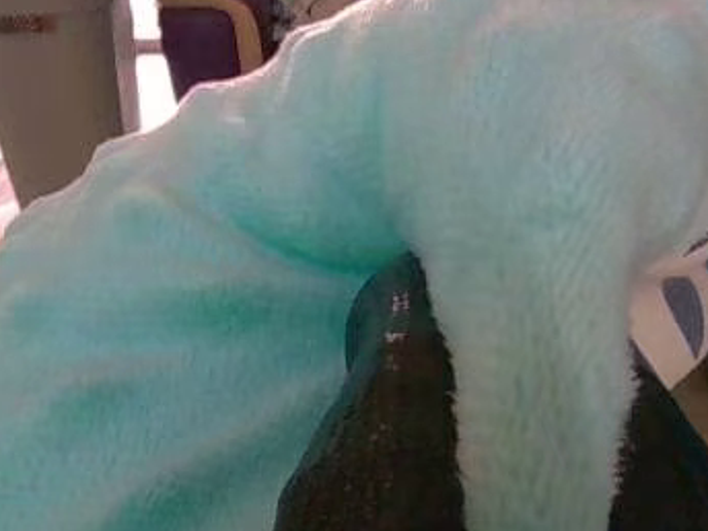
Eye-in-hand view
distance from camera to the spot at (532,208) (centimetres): 6.8
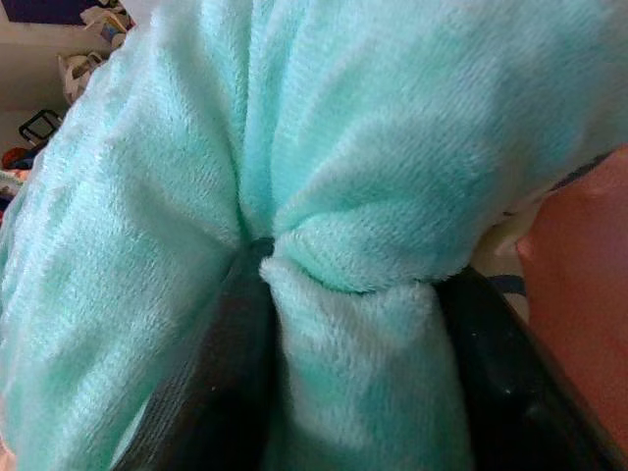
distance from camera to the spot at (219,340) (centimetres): 6.3
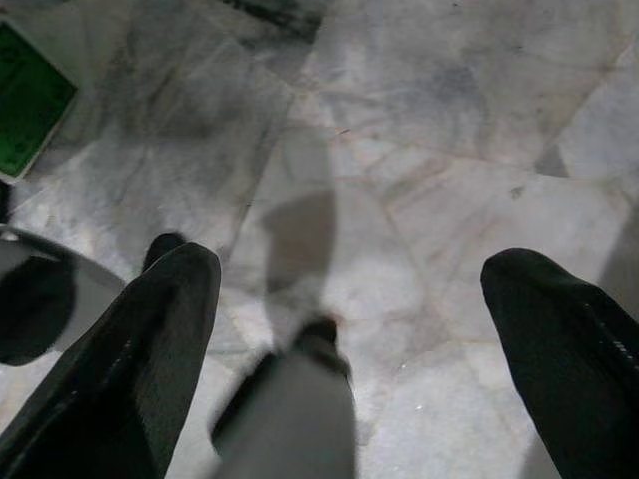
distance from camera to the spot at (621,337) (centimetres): 6.3
